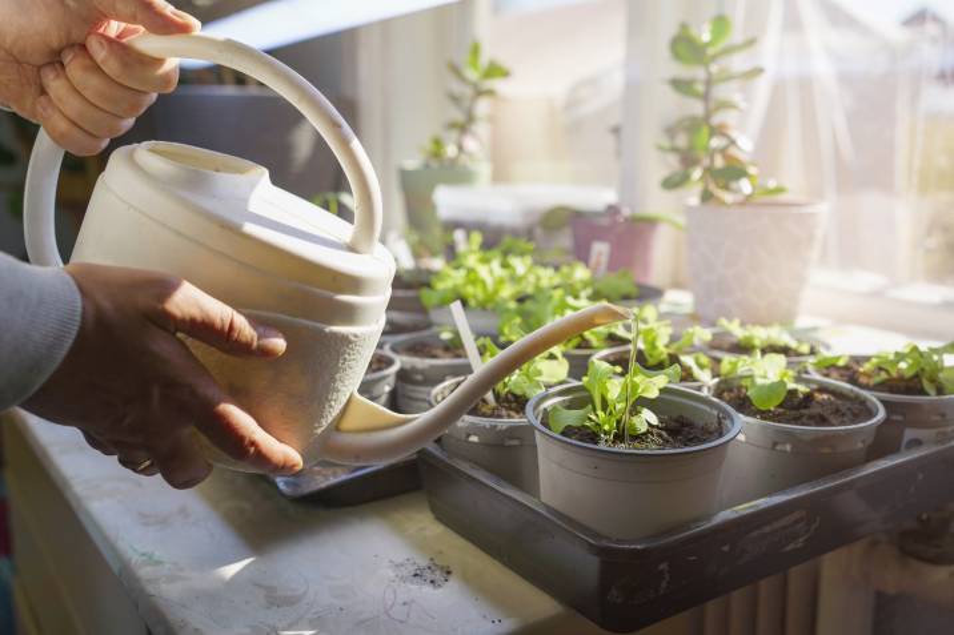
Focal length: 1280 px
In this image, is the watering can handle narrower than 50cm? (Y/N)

Y

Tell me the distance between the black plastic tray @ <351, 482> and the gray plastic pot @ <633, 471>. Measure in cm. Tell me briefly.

My estimate is 27.3cm.

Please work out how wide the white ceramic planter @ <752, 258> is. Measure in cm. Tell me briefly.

My estimate is 16.5cm.

